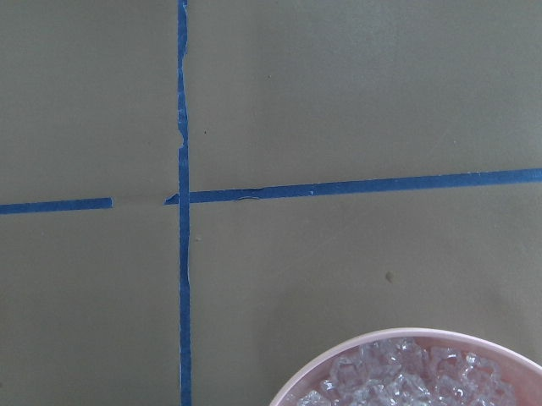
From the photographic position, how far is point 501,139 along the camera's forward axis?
29.7cm

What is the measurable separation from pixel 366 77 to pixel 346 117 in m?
0.037

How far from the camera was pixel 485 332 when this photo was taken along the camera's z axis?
0.948 ft

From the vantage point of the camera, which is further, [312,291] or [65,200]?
[65,200]

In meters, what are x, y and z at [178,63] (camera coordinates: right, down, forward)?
(-0.086, -0.128, 0.360)

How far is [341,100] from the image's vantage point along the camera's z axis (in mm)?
325

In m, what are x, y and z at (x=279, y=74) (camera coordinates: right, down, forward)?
(0.007, -0.110, 0.338)

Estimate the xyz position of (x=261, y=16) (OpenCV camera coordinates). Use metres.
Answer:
(-0.010, -0.164, 0.347)

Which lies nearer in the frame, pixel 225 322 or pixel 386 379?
pixel 386 379

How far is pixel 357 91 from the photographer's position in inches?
12.72

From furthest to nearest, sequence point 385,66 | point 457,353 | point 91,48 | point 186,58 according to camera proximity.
point 91,48 → point 186,58 → point 385,66 → point 457,353

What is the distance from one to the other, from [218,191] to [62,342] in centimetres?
20.6

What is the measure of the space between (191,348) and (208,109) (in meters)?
0.210

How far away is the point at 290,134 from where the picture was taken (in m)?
0.332

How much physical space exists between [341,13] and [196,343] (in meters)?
0.308

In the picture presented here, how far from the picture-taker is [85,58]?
382mm

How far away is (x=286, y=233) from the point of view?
1.071ft

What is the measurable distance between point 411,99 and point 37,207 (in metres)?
0.358

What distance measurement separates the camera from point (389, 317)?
0.304 metres

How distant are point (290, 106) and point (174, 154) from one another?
112 millimetres

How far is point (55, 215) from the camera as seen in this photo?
37.7 centimetres

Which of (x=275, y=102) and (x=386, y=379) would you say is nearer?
(x=386, y=379)

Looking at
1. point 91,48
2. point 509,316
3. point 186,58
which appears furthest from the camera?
point 91,48
